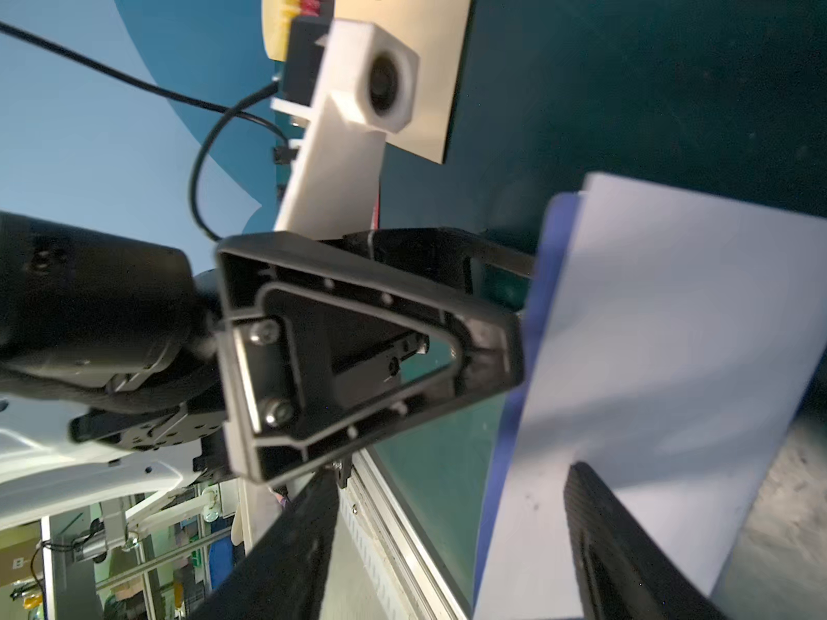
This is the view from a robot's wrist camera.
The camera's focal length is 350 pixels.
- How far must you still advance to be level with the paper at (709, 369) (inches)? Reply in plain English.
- 0.6 in ahead.
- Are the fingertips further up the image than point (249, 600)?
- Yes.
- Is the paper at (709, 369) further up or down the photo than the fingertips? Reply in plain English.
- The paper at (709, 369) is further up in the photo.
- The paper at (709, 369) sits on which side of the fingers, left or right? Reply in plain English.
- I'm going with right.
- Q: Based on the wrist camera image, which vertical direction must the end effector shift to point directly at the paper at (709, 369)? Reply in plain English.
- Nudge it up.
